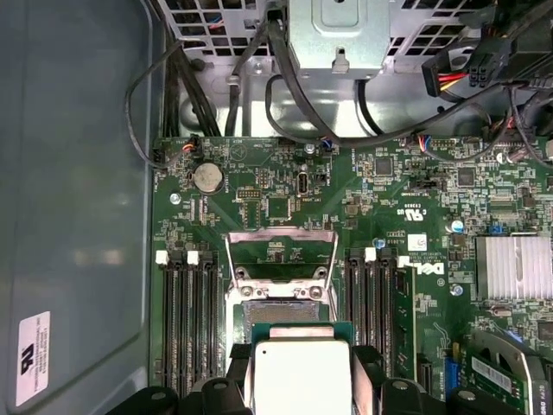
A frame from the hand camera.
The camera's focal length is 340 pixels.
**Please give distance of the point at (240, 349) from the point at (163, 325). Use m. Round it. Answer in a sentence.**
The direct distance between the point at (240, 349) and the point at (163, 325) works out to 0.11 m.

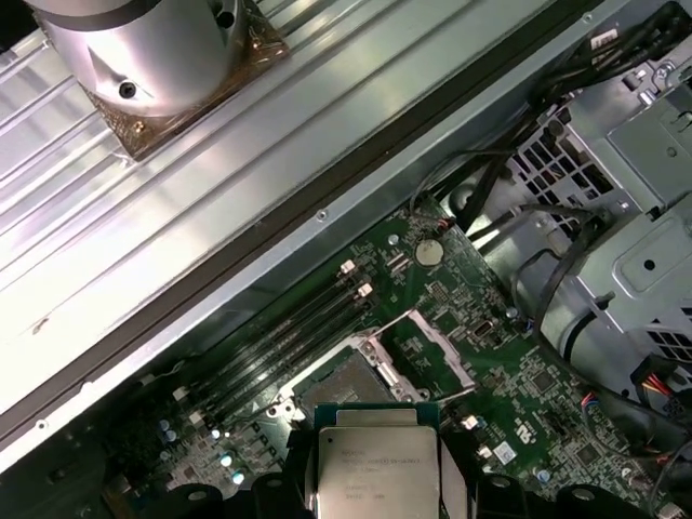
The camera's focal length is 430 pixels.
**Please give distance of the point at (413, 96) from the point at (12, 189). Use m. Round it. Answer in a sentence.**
The direct distance between the point at (413, 96) and the point at (12, 189) works out to 0.35 m.

